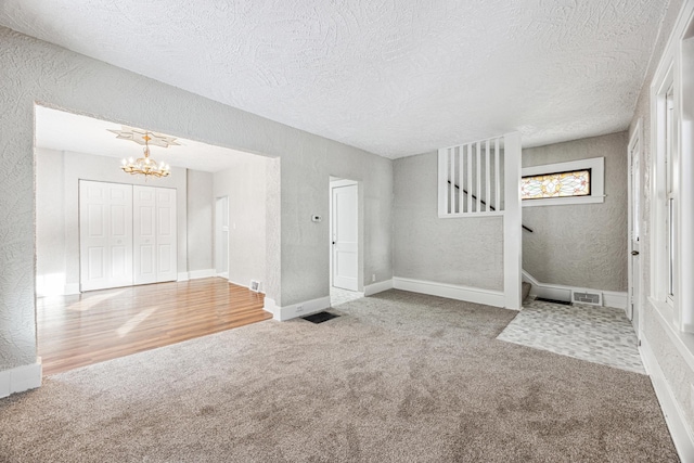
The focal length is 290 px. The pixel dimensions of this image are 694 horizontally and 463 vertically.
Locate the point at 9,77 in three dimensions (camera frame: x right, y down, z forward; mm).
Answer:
(-2401, -1094, 2070)

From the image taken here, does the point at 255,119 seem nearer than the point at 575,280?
Yes

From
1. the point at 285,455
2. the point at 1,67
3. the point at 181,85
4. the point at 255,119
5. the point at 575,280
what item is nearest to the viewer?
the point at 285,455

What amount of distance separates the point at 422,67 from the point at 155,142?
4.19 m

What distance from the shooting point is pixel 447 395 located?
2.08 metres

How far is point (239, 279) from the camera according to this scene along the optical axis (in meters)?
6.26

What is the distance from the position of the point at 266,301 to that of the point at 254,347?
4.23 feet

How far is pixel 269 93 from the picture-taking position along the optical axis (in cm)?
300

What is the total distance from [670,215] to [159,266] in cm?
794

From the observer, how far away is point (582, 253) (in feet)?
15.0

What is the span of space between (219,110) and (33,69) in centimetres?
140

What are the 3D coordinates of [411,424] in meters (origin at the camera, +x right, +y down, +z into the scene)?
(0.39, 1.17, 1.77)

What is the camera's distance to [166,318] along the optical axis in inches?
154

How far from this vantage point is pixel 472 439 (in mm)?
1642

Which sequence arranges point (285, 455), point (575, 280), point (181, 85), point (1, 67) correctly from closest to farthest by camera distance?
point (285, 455) → point (1, 67) → point (181, 85) → point (575, 280)

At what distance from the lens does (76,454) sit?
60.6 inches

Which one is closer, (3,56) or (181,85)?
(3,56)

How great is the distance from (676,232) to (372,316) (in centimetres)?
303

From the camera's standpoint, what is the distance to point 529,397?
2047mm

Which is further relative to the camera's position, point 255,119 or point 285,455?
point 255,119

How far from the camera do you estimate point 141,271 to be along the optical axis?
247 inches

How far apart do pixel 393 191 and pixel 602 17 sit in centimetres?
411

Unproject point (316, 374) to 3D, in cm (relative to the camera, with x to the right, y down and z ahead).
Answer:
(-25, 118, 239)
